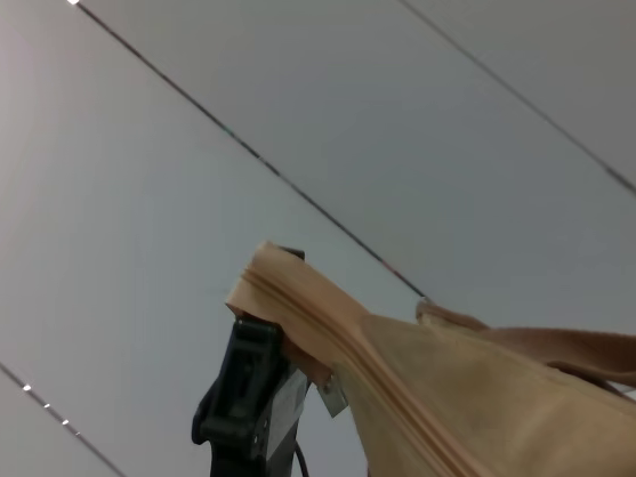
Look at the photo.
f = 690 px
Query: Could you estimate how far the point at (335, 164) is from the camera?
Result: 32.5 in
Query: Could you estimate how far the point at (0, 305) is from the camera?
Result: 32.4 in
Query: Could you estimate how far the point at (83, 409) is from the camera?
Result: 31.6 in
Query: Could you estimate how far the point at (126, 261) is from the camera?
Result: 34.0 in
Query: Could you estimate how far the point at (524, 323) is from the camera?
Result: 31.5 in
